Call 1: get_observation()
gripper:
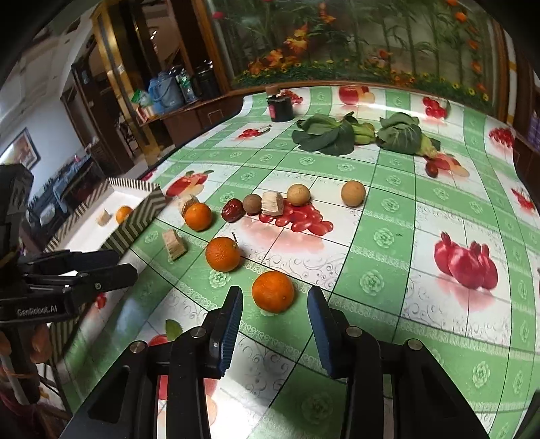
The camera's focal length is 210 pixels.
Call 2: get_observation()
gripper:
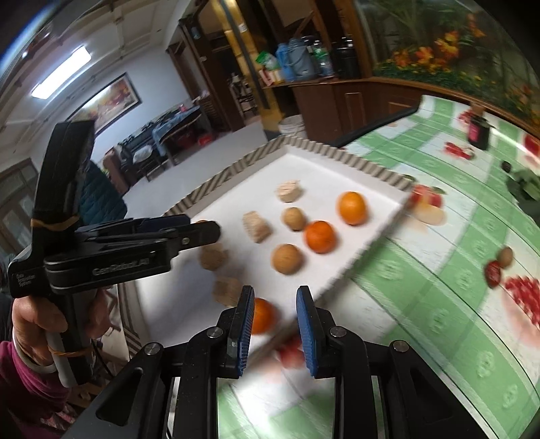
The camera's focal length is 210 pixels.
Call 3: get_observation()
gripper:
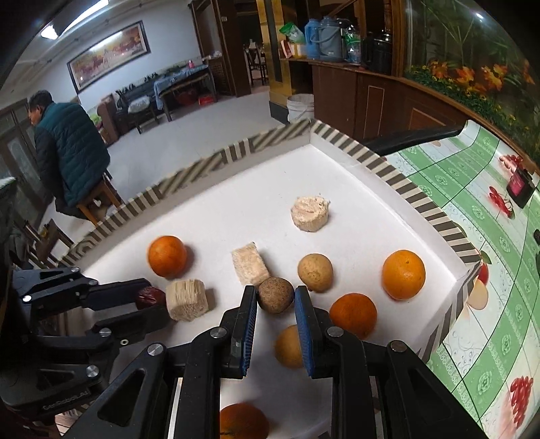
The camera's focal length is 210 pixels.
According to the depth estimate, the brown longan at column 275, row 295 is 115 millimeters from the camera.
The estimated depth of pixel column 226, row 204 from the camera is 188 millimeters.
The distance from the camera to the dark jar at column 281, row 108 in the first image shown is 404 millimeters.
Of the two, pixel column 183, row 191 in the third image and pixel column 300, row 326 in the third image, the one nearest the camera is pixel column 300, row 326 in the third image.
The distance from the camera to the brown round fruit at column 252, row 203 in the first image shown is 217 millimeters.
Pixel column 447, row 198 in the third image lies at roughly 183 millimeters from the camera.
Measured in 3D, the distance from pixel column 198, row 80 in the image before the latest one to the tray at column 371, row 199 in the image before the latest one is 4935 millimeters.
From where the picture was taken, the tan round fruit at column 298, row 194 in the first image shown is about 210 millimeters away.
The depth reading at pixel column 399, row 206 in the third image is 161 millimeters.
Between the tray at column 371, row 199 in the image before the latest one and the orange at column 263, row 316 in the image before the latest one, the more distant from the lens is the tray.
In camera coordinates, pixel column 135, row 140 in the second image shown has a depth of 3465 millimeters.
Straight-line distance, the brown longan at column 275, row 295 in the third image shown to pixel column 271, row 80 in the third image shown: 2304 millimeters.
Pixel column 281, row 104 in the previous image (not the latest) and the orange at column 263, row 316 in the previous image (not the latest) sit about 2088 millimeters from each other.
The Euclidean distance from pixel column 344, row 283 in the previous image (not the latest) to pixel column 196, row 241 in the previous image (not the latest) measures 130 millimeters.
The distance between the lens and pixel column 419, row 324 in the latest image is 114 millimeters.
